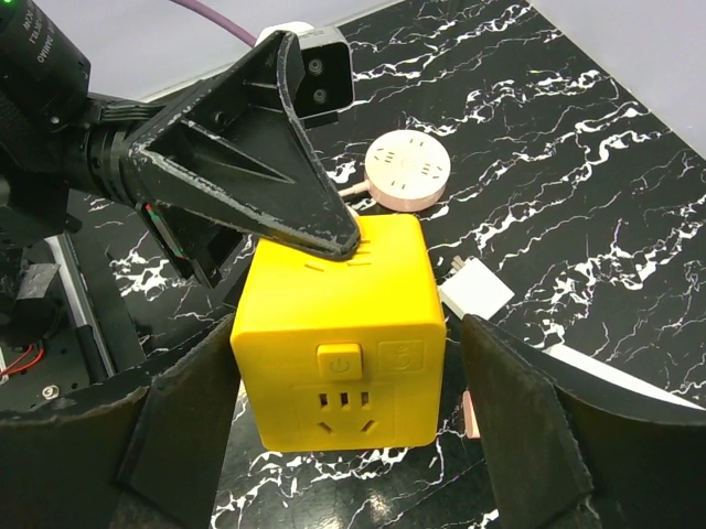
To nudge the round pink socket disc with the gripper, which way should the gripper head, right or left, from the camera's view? right
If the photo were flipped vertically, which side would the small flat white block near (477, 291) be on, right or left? right
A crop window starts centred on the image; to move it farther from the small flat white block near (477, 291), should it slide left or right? left
